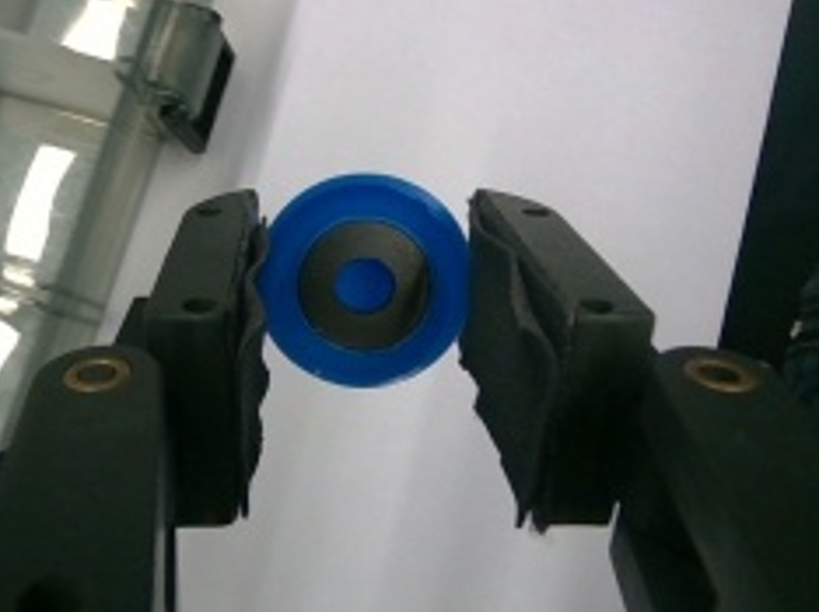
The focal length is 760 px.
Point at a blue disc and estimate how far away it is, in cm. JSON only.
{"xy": [369, 201], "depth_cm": 9.5}
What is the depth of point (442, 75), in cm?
19.6
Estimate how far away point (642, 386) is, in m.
0.076
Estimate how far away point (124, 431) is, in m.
0.064
